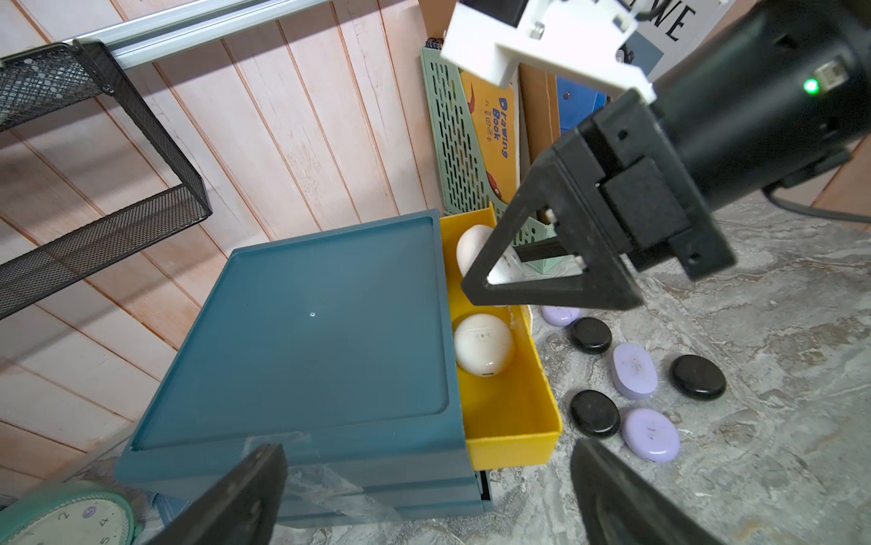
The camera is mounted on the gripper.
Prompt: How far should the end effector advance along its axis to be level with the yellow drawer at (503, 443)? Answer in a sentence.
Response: Along the tool axis, the yellow drawer at (503, 443) sits beyond the tool tip by 4.7 centimeters.

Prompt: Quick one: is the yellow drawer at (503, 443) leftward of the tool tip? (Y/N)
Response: N.

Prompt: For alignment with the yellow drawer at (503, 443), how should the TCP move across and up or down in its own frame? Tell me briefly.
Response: It's 4.1 centimeters to the right and 6.1 centimeters down.

